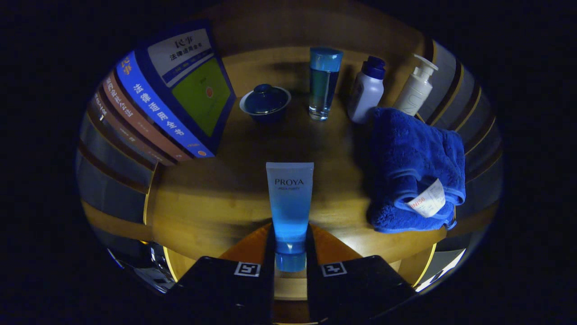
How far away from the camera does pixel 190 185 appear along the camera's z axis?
18.5cm

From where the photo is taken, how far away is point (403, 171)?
0.350 feet

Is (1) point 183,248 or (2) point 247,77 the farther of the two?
(2) point 247,77

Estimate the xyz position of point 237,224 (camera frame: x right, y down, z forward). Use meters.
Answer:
(-0.067, 0.079, 0.161)

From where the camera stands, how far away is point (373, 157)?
0.589 feet

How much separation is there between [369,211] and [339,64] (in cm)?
20.6

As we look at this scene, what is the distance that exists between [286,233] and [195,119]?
182 millimetres

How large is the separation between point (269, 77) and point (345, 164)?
0.222m

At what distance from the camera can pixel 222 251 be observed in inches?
5.66

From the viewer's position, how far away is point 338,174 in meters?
0.188

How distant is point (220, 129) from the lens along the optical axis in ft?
0.719

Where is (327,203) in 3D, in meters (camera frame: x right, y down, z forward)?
(0.042, 0.048, 0.171)

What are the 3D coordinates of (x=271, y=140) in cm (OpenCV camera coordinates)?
(-3.2, -4.9, 21.6)

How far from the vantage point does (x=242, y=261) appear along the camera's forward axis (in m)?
0.069

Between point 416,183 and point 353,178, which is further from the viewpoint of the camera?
point 353,178

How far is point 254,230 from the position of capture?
0.158 metres

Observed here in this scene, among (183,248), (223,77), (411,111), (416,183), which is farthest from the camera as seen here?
(223,77)

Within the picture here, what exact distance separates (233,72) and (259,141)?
0.556 ft

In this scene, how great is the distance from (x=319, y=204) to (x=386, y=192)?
0.265 ft

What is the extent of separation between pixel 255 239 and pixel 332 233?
9.3cm

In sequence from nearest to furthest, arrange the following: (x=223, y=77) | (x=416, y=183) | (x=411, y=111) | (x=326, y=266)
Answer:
(x=326, y=266), (x=416, y=183), (x=411, y=111), (x=223, y=77)

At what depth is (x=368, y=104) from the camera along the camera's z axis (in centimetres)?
17.5

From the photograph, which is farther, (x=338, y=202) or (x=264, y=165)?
(x=264, y=165)
